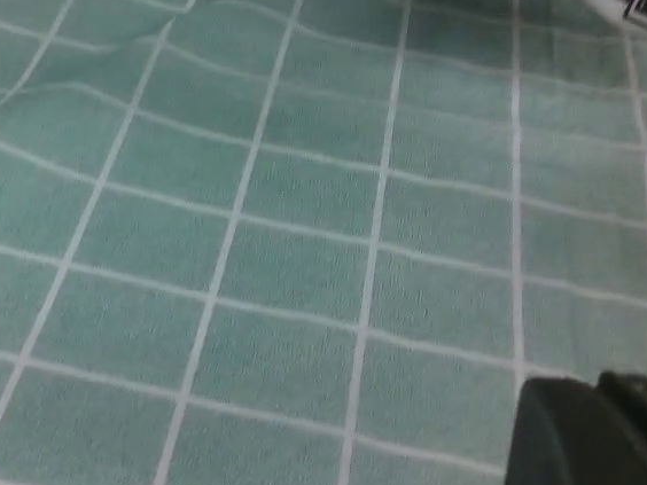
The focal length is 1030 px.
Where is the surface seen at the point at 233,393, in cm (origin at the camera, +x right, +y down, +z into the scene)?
(-2.7, 4.6, 31.3)

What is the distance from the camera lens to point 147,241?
0.353m

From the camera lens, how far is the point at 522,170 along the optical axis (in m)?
0.416

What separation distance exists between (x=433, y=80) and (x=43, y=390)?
0.229 m

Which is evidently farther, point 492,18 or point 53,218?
point 492,18

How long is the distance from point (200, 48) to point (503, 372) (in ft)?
0.642

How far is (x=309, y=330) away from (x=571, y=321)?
0.089 m

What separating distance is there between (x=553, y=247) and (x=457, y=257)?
3.7 cm

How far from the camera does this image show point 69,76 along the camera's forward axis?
0.417 m

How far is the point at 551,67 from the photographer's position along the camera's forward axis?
47.5 centimetres

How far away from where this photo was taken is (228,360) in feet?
1.058

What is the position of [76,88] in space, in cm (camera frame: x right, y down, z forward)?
(-10.0, -6.2, 40.9)

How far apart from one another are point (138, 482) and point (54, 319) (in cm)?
6.5

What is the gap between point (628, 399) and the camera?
0.377ft

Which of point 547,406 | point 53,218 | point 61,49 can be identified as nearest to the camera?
point 547,406

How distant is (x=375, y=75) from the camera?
1.471 ft

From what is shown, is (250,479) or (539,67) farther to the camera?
(539,67)

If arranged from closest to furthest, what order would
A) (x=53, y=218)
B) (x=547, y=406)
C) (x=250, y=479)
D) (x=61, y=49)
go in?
(x=547, y=406)
(x=250, y=479)
(x=53, y=218)
(x=61, y=49)

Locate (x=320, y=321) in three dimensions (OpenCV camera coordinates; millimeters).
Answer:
(-1, 26, 340)

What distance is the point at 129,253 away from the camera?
0.348 meters

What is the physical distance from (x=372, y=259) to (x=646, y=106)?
16.8 cm

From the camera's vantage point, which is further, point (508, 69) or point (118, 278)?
point (508, 69)

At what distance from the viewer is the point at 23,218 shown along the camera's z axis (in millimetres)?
351
